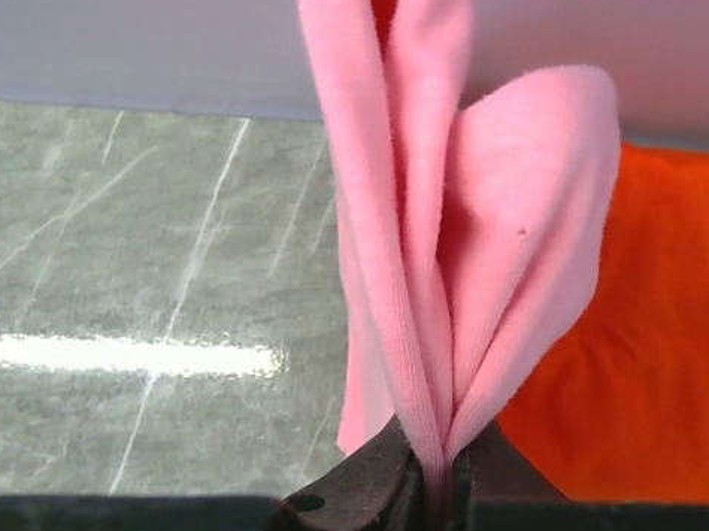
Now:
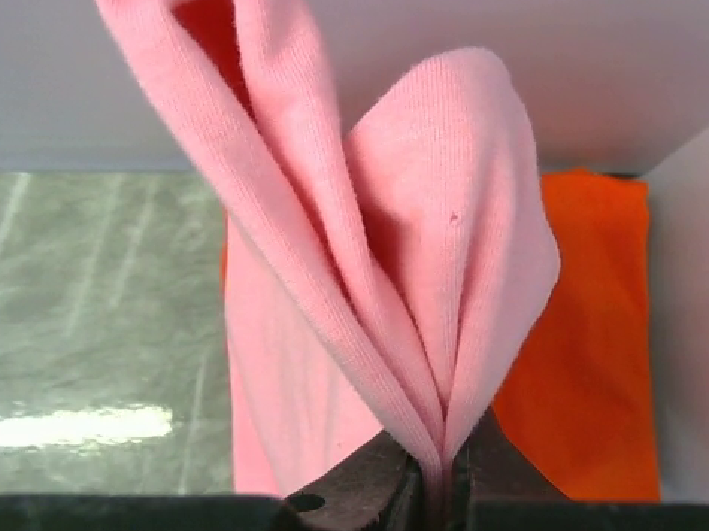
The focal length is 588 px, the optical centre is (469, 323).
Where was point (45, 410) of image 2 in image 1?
[246, 343]
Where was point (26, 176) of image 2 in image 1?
[247, 122]
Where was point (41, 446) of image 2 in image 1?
[240, 375]
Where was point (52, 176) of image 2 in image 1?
[269, 124]
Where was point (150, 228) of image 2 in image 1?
hidden
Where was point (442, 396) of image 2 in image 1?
moved
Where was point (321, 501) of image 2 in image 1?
on the gripper
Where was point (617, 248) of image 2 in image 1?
out of view
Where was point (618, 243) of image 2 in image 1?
out of view
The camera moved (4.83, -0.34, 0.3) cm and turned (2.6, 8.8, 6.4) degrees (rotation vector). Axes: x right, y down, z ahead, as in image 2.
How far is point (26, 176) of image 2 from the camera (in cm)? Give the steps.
In image 1: (247, 122)
Lens distortion: too large to triangulate
Depth by eye ~ 30.6 cm
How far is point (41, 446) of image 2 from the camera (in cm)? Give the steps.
In image 1: (240, 375)
Lens distortion: too large to triangulate
Depth by eye ~ 29.4 cm
